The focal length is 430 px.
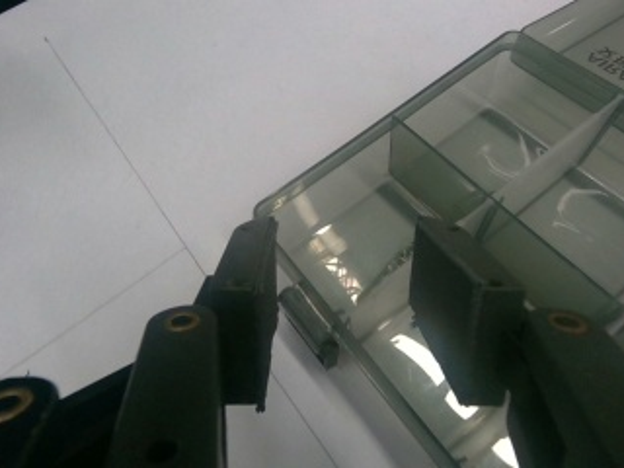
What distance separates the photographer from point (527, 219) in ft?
0.571

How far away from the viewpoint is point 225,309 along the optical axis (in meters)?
0.075

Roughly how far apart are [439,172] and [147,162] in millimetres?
144

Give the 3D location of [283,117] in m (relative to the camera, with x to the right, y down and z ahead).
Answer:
(-0.014, -0.059, 0.216)

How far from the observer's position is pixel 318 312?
0.430 ft

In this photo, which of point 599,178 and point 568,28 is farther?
point 568,28

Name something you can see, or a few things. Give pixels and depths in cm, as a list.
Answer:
- small black latch (309, 322): 13.6 cm
- box (578, 195): 17.6 cm

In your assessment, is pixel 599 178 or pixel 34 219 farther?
pixel 34 219

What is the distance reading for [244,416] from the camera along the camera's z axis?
155mm

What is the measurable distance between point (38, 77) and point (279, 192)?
0.207 metres

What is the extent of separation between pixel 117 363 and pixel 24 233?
0.290 ft

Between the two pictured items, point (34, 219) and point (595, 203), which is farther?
point (34, 219)

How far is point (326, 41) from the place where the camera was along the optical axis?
23.7 cm

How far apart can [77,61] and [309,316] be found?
0.229 meters

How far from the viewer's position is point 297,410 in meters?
0.153

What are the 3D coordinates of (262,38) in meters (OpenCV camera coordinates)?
(-0.029, -0.114, 0.245)

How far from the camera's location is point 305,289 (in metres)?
0.133

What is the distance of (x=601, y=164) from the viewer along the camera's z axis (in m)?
0.181
